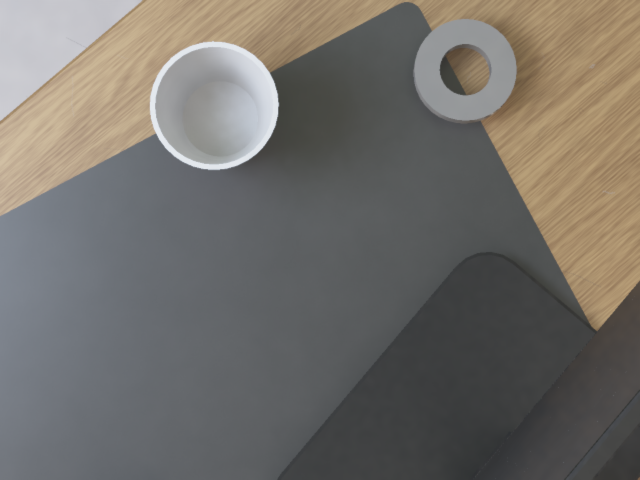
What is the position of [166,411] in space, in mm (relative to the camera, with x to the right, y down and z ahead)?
(-95, 107, 1480)

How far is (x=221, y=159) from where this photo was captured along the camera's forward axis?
57.11 inches

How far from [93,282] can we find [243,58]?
0.586 ft

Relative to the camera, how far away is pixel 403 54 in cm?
149.1

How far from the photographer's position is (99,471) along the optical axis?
147.9 centimetres

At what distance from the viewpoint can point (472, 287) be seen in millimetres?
1473

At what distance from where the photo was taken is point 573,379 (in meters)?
1.24

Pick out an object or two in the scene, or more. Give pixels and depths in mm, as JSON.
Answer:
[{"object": "cup", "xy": [214, 105], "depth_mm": 1485}]

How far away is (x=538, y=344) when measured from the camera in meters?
1.47

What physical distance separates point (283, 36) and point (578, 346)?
0.27 m

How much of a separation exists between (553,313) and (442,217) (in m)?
0.09

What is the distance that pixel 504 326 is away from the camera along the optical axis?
1.47 m

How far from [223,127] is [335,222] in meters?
0.09

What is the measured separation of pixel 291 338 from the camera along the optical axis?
1.48 metres

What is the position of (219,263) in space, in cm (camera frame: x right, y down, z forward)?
(-6.3, 1.5, 148.5)
